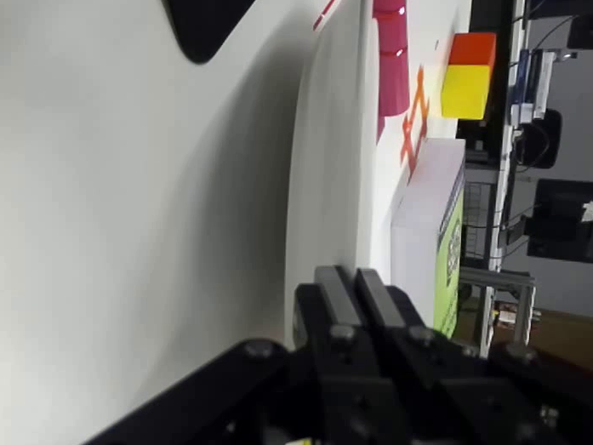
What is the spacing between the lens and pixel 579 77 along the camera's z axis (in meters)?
4.456

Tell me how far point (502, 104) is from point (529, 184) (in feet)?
4.208

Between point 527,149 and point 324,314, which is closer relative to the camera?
point 324,314

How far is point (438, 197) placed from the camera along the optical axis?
0.619 m

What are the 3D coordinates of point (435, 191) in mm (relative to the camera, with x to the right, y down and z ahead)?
(143, -32, 628)

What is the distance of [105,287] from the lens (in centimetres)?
17.8

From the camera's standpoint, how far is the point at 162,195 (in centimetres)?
20.1

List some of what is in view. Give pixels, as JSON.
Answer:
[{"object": "plates", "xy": [330, 160]}]

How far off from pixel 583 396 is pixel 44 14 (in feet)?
0.475

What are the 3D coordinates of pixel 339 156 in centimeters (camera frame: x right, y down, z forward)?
(1.3, -2.1, 19.2)

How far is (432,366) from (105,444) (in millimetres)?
65

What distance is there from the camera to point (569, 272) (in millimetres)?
5467

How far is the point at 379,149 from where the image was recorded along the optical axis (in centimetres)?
50.2

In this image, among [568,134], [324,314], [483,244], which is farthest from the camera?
[568,134]

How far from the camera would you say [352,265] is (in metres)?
0.176

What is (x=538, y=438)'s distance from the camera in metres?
0.091

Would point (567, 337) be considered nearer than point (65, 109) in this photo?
No

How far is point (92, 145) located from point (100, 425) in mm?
91
